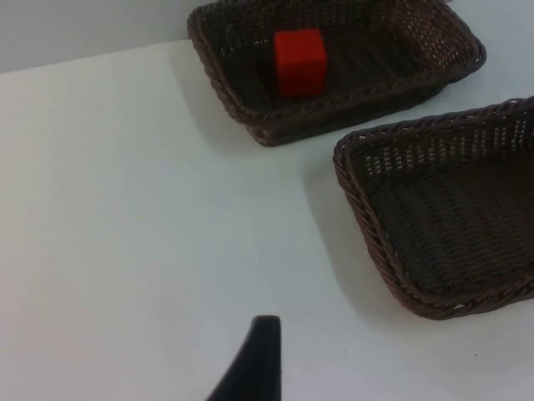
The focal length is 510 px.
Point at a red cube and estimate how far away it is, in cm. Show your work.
Location: (299, 49)
Endpoints: (298, 30), (304, 95)
Span in pixels = √((304 - 298)² + (95 - 30)²) = 65 px
Physical span ≈ 6.8 cm
Depth = focal length · physical span / span in pixels = 510 · 6.8 / 65 = 53.4 cm
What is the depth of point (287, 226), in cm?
49.9
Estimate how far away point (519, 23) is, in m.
0.696
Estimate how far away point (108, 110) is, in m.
0.576
